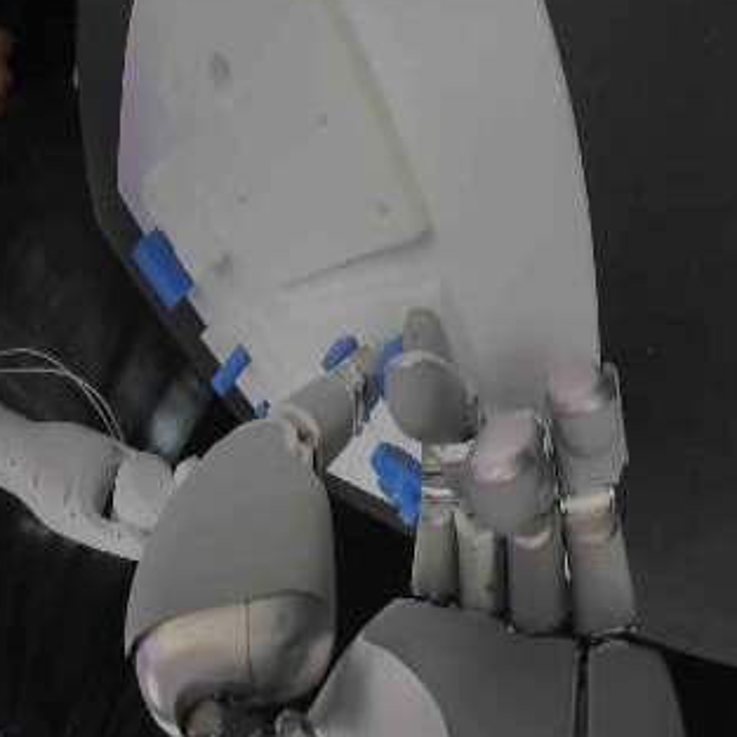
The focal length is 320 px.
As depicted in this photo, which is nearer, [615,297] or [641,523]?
[615,297]

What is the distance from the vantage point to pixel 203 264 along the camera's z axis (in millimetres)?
218

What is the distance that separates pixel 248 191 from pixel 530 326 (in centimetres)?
13.6

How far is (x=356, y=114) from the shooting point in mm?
88

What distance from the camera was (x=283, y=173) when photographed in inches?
4.80

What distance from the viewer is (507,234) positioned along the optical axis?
0.296 feet

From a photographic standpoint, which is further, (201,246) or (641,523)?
(201,246)

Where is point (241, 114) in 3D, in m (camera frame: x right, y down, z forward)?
(-0.055, -0.086, 0.115)

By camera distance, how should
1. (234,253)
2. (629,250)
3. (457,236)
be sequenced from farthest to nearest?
(234,253), (457,236), (629,250)

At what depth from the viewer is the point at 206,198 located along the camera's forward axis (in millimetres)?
176

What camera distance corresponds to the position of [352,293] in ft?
0.490

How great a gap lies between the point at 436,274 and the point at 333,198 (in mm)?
45

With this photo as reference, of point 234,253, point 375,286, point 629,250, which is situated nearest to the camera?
point 629,250

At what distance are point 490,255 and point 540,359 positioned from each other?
3.8 cm

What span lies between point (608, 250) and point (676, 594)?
202 millimetres

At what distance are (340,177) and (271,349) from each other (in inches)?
6.42

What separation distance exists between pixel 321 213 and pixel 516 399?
102 mm

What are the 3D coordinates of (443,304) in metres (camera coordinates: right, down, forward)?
(0.027, -0.019, 0.115)

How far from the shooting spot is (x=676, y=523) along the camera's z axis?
0.100 meters

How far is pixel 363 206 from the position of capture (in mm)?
108

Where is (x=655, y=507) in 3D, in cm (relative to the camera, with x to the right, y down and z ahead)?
(13.9, 5.0, 10.6)

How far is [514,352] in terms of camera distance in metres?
0.114
